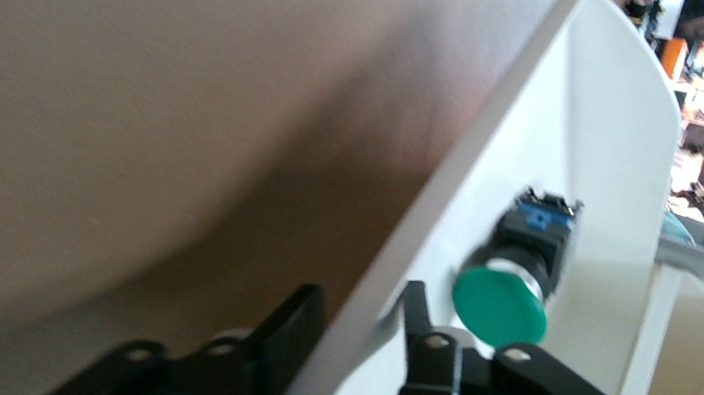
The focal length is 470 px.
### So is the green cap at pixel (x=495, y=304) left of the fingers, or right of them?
right

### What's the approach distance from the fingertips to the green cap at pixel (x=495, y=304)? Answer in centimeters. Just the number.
1.1

